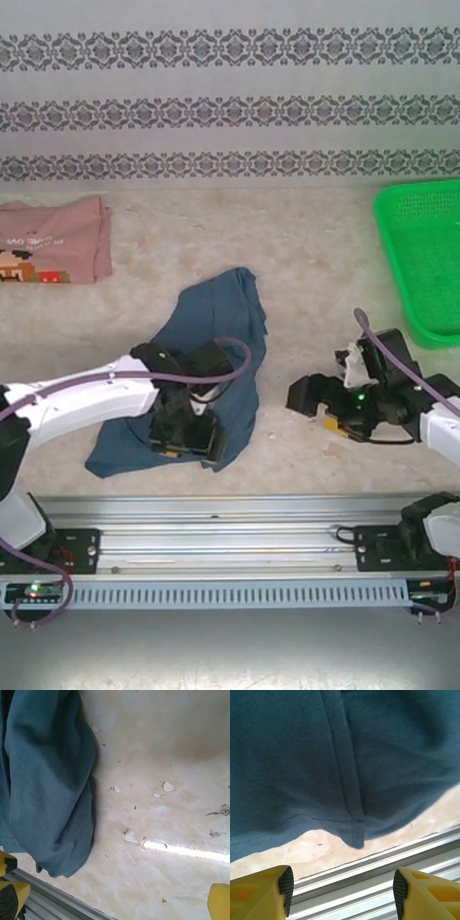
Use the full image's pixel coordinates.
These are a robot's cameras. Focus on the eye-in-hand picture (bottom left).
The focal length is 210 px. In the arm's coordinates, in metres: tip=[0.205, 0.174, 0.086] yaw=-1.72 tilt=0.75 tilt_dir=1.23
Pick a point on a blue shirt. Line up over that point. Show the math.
Blue shirt: pixel (40, 782)
Going straight down, the gripper lands at: (184, 840)
Gap right in the picture ≈ -0.096 m
Gap up in the picture ≈ 0.037 m
Picture right, in the arm's axes = (cos(yaw), sin(yaw)) = (cos(-1.72), sin(-1.72)) = (-0.149, -0.989)
Picture up, in the arm's axes = (-sin(yaw), cos(yaw)) = (0.989, -0.149)
Move = gap right × picture right + gap up × picture up = -0.096 × (-0.149, -0.989) + 0.037 × (0.989, -0.149) = (0.051, 0.089) m
New position = tip + move = (0.205, 0.174) + (0.051, 0.089) = (0.256, 0.263) m
Distance to move = √(0.051² + 0.089²) = 0.103 m
Already lined up (within 0.02 m)? 0.103 ≥ 0.02, so no
